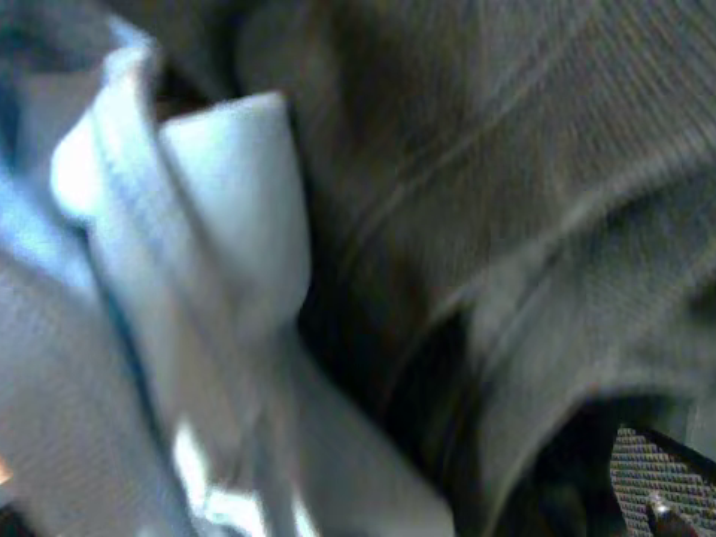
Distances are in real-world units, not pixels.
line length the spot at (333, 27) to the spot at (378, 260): 40 mm.
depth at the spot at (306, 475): 92 mm.
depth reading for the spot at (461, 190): 77 mm.
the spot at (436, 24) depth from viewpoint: 70 mm.
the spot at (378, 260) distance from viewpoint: 89 mm.
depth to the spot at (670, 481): 74 mm.
